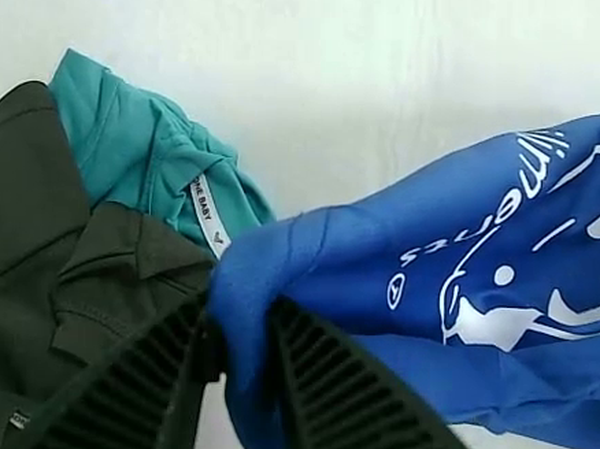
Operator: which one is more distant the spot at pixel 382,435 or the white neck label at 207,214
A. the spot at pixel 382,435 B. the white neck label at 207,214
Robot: B
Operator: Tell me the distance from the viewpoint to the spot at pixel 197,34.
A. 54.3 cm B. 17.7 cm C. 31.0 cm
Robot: C
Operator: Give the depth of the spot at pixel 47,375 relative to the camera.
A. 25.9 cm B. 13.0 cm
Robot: A
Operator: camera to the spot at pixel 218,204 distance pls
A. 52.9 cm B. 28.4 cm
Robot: B
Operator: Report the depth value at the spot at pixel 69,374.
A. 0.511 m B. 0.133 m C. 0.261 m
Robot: C
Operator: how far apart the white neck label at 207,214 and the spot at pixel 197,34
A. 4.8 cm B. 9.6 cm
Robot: B
